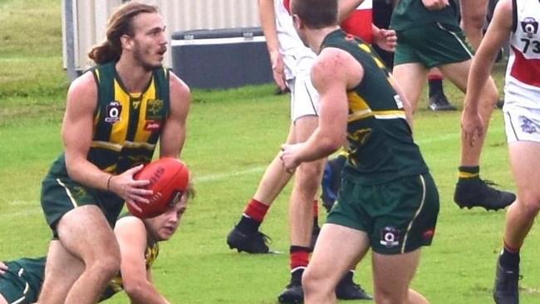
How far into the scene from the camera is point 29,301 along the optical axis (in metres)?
15.3

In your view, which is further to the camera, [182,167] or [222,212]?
[222,212]

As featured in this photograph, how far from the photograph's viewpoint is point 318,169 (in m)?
16.9

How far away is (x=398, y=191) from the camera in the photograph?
13341 mm

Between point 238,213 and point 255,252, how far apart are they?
299 centimetres

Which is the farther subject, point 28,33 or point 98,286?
point 28,33

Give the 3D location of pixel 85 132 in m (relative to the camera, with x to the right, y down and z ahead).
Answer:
(-0.87, -0.09, 14.19)

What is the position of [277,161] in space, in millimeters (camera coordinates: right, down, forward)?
(43, 58, 18316)

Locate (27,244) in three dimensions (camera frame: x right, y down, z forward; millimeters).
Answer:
(-1610, 616, 20011)

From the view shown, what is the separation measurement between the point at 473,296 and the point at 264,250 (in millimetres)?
2727

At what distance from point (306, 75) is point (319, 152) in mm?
4270

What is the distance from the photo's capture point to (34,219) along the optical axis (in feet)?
72.0

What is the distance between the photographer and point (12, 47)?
53.5 meters

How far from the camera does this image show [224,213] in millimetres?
21877

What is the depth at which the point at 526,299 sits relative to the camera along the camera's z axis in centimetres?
1620

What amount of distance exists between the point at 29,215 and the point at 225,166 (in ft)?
14.0

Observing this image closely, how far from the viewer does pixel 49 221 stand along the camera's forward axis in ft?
47.7

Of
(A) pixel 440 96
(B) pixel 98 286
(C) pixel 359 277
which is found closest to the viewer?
(B) pixel 98 286

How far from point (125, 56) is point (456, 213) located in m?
7.09

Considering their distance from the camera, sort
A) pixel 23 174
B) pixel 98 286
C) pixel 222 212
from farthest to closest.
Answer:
pixel 23 174, pixel 222 212, pixel 98 286

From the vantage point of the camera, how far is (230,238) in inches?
733

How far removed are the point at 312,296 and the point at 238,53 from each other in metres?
24.9

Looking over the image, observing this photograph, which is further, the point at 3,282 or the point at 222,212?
the point at 222,212
